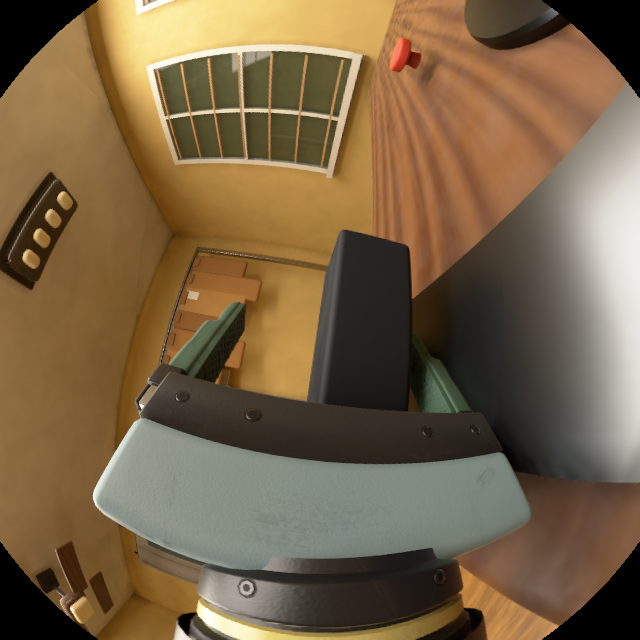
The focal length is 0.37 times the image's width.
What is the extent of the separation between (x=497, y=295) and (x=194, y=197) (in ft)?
9.52

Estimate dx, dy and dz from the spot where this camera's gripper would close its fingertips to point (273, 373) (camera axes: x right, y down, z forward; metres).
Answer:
(-0.507, 0.571, 2.306)

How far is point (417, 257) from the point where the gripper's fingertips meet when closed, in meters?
0.15

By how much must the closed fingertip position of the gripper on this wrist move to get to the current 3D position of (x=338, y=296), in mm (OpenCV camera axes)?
(5, -19, -40)

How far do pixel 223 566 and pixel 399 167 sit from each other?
434 mm

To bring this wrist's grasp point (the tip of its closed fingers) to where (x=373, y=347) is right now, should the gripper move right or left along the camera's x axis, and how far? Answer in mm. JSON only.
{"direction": "right", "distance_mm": 21}

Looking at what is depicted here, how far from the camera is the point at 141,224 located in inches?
81.29

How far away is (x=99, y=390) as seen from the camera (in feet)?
5.52

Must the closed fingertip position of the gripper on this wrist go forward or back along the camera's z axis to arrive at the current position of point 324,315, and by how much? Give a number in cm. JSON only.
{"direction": "back", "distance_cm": 2.2}

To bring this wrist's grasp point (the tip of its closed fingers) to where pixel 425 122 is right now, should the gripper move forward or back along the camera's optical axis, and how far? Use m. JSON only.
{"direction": "forward", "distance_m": 0.058}

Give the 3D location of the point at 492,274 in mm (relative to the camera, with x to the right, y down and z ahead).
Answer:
(83, -22, 90)

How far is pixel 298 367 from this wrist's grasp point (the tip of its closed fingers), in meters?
2.43

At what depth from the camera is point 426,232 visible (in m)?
0.21

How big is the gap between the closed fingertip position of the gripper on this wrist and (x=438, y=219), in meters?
0.15

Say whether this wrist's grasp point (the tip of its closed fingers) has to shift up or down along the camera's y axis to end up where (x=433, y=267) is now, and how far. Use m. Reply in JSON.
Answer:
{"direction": "up", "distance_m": 0.056}

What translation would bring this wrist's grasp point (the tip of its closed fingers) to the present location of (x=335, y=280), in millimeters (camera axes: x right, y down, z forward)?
(4, -28, -36)

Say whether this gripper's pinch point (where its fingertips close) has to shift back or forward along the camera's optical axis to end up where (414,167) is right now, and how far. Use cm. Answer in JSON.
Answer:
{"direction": "forward", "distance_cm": 9.7}

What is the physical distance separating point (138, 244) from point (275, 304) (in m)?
1.90

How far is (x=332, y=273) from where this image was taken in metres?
0.13

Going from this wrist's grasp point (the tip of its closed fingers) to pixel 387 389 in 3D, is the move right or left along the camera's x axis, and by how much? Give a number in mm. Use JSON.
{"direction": "right", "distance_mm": 27}
